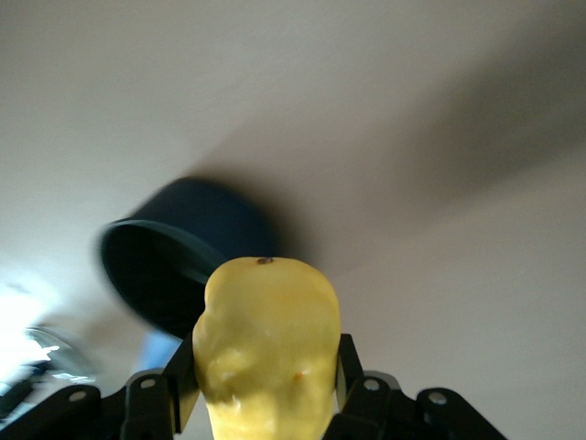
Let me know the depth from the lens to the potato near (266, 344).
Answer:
I'd estimate 12.5 cm.
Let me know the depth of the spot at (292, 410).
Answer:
I'd estimate 12.8 cm.
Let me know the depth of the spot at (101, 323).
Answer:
I'd estimate 63.6 cm.
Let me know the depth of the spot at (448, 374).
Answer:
I'd estimate 41.2 cm.
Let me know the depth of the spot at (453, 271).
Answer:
I'd estimate 32.7 cm.
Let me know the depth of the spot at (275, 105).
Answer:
I'd estimate 29.0 cm.
